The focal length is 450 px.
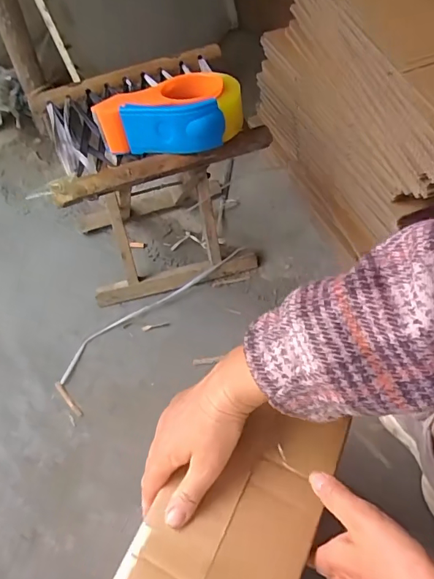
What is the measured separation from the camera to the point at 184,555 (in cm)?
36.1

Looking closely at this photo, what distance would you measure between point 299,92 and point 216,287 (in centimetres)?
33.9

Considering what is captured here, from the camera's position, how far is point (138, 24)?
58.53 inches

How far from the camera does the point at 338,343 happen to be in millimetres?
310

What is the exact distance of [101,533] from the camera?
1.921 ft

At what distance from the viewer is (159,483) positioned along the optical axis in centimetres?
38.8

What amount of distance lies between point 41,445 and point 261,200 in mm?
541

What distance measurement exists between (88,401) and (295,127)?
543mm

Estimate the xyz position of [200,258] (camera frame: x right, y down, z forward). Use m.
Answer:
(-0.029, -0.056, 0.805)

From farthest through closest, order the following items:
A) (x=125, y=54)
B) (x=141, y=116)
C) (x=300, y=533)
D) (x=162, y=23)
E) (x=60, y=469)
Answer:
1. (x=125, y=54)
2. (x=162, y=23)
3. (x=60, y=469)
4. (x=141, y=116)
5. (x=300, y=533)

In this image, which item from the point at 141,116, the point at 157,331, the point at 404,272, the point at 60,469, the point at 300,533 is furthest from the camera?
the point at 157,331

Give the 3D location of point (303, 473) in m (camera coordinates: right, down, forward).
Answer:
(0.073, 0.156, 0.392)

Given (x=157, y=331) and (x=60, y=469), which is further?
(x=157, y=331)

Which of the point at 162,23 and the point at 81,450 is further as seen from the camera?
the point at 162,23

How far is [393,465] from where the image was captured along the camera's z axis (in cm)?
63.0

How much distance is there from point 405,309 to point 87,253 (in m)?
0.618

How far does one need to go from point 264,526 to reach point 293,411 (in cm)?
10.3

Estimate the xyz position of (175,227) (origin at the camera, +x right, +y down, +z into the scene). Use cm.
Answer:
(-7.7, -11.7, 83.8)

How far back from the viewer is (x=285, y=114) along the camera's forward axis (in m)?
0.750

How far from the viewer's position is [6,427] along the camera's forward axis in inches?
25.61

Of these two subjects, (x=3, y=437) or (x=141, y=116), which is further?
(x=3, y=437)

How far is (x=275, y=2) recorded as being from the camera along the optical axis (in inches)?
43.04

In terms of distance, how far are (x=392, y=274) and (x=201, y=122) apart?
304 mm
